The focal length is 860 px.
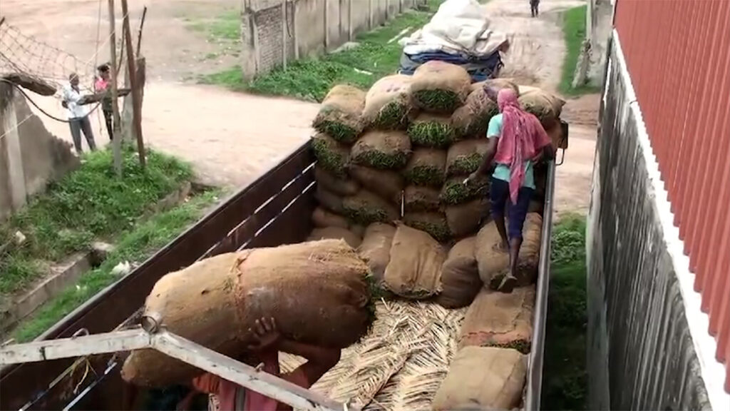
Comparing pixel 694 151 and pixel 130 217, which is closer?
pixel 694 151

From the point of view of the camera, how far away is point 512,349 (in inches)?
176

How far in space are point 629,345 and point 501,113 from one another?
1.82 m

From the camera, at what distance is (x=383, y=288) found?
577 centimetres

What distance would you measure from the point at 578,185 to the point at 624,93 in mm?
4729

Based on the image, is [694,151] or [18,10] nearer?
[694,151]

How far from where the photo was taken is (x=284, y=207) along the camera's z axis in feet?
19.7

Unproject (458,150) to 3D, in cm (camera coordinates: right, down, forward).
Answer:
(65, -38, 594)

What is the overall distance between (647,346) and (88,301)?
90.4 inches

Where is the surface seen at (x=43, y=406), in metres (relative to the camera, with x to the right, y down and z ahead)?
(-1.19, 0.75, 3.18)

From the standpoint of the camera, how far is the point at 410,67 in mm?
7523

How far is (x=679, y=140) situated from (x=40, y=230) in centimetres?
621

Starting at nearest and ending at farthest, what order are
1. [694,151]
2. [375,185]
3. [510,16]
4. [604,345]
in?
[694,151], [604,345], [375,185], [510,16]

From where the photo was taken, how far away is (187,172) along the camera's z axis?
1016cm

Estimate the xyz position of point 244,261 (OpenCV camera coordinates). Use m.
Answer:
(-0.42, 0.20, 2.98)

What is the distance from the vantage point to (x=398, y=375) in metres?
5.01

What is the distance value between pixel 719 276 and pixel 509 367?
180cm

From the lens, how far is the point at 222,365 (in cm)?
220

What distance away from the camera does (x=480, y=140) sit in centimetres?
593

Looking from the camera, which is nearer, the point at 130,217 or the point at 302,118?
the point at 130,217

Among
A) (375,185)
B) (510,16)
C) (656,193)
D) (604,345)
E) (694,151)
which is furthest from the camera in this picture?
(510,16)

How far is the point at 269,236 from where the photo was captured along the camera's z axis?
5.65m

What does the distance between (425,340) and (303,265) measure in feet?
8.59
